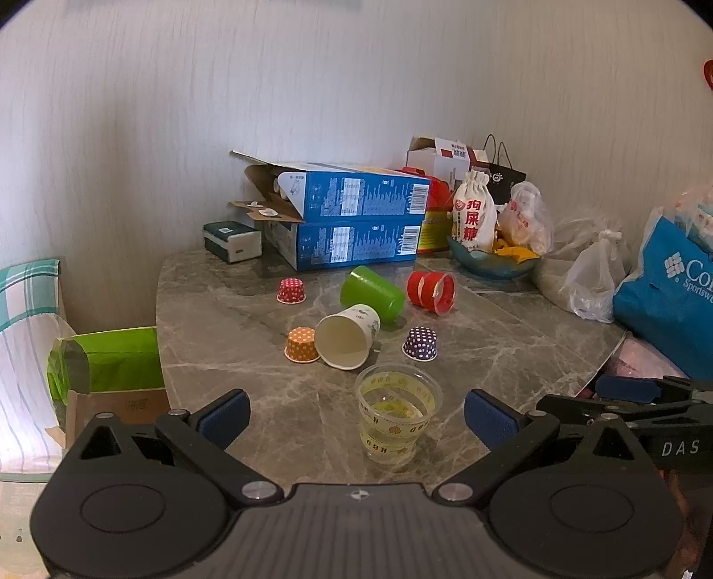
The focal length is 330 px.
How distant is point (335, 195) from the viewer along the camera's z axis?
2.065 ft

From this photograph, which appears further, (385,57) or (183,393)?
(385,57)

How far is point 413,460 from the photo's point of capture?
0.301m

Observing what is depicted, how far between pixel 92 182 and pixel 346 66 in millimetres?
722

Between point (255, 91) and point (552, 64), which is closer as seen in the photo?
point (255, 91)

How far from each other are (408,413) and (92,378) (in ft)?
1.410

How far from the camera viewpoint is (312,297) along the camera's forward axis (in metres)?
0.584

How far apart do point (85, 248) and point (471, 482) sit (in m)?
0.889

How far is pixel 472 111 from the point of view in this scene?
1.009m

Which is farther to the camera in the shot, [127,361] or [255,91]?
[255,91]

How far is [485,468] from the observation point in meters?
0.065

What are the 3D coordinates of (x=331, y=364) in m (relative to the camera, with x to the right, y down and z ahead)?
(-0.032, 0.064, 0.418)

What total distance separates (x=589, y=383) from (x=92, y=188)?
1.078 metres

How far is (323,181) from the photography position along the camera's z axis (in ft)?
1.971

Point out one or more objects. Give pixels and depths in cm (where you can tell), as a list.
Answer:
- white paper cup (348, 335): 39.8 cm
- red cup (432, 292): 53.9 cm
- green bag (112, 363): 39.8 cm
- green cup (372, 292): 50.1 cm
- marble table (250, 392)
- clear plastic cup (397, 412)

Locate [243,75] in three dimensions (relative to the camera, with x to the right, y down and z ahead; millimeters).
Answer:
(-277, -578, 622)

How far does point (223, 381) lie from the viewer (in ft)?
1.216

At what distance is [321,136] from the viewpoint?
81.3 cm
